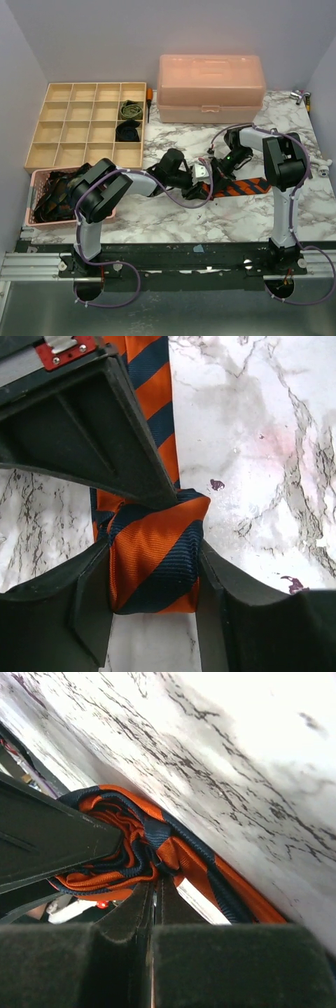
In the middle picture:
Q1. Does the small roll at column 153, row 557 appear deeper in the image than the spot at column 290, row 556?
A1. No.

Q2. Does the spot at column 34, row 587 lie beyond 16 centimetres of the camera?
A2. No.

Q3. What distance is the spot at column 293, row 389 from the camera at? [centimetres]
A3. 20.7 centimetres.

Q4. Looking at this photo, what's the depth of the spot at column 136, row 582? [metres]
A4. 0.127 metres.

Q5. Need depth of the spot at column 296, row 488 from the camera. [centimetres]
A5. 18.5 centimetres.

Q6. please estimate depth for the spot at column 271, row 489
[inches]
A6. 7.2 inches.

